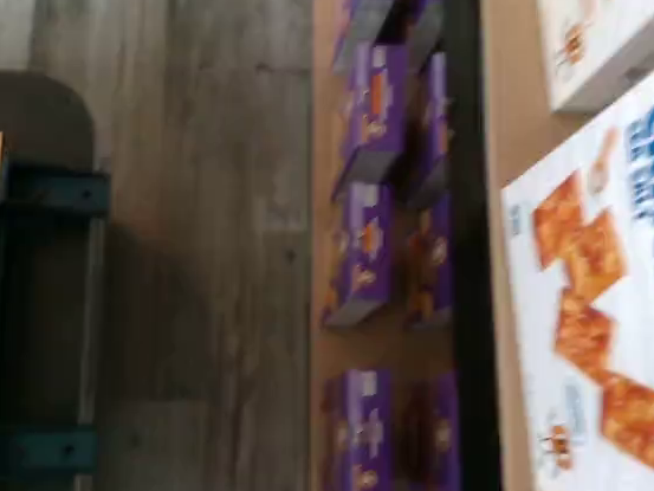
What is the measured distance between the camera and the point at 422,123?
930 mm

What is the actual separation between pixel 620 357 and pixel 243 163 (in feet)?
2.945

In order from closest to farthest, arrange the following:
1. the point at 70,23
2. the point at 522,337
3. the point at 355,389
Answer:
the point at 522,337 → the point at 355,389 → the point at 70,23

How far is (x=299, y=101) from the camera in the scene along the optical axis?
3.741ft

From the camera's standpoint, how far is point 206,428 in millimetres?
989

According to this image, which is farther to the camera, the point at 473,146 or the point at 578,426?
the point at 473,146

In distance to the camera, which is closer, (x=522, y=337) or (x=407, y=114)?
(x=522, y=337)

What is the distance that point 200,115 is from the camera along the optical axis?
1.111m

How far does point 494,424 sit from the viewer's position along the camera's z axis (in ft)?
1.119

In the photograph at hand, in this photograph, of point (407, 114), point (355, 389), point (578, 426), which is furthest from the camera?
point (407, 114)

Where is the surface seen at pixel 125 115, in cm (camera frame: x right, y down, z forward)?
(-30.5, -19.7, 109.2)

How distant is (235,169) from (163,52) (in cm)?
22.1

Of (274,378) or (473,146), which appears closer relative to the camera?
(473,146)

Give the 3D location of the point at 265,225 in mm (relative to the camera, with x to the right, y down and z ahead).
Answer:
(-93, -30, 1080)

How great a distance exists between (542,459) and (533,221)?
4.07 inches

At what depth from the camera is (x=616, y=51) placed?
1.022 ft

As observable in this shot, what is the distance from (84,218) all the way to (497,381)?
1.614ft

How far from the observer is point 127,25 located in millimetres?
1131

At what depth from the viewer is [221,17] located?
115.9 cm

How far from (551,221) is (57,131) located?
1.871 ft

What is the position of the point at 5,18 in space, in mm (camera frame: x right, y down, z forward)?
(-490, -345, 1102)

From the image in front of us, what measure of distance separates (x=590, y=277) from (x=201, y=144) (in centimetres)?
89.6

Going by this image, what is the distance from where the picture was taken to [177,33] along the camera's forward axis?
1.140 meters
